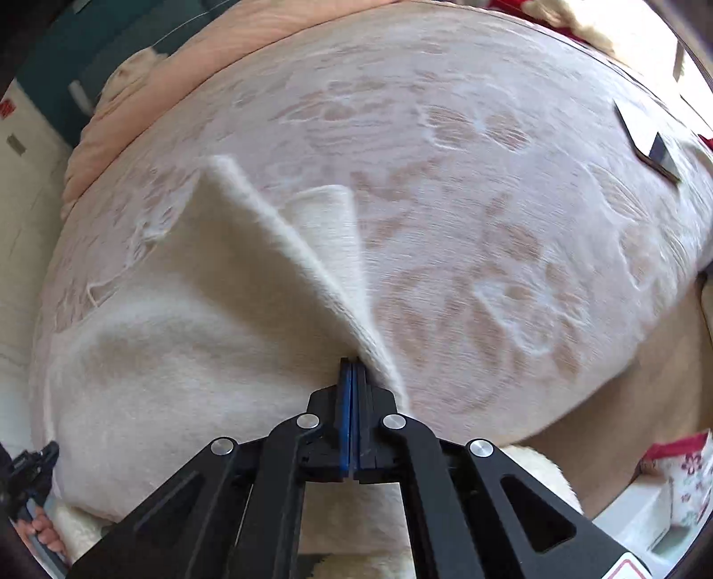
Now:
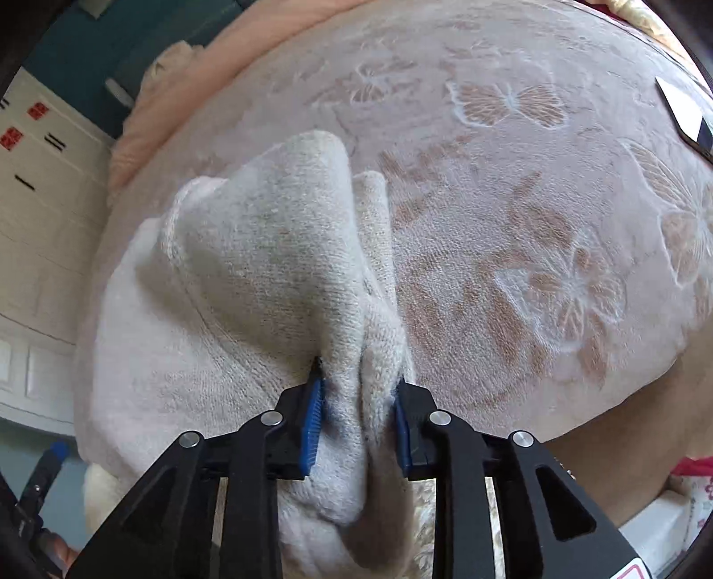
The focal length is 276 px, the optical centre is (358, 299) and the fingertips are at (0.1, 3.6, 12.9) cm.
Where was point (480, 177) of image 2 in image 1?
[452, 197]
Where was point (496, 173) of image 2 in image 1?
[467, 194]
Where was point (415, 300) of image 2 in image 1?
[400, 314]
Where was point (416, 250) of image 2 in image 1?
[396, 266]
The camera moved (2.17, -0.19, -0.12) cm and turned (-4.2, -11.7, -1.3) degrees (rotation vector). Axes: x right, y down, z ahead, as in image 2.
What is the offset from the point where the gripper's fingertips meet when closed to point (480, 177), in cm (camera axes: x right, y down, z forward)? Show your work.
In image 1: (452, 197)
Lens distortion: too large to triangulate
Depth ≈ 14.9 cm
Right of the camera ≈ 7.6 cm
Down from the camera ≈ -7.7 cm
Offset = (right, down, depth) − fingertips = (7.6, -7.7, 14.9) − (0.1, 3.6, 12.9) = (7.5, -11.3, 2.0) cm
Would closing now pinch that exact spot? no
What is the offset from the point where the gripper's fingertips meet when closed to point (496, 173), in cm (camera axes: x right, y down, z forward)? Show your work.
In image 1: (467, 194)
Lens distortion: too large to triangulate
Depth ≈ 14.4 cm
Right of the camera ≈ 8.6 cm
Down from the camera ≈ -7.8 cm
Offset = (right, down, depth) − fingertips = (8.6, -7.8, 14.4) − (0.1, 3.6, 12.9) = (8.5, -11.4, 1.5) cm
Would closing now pinch that exact spot? no
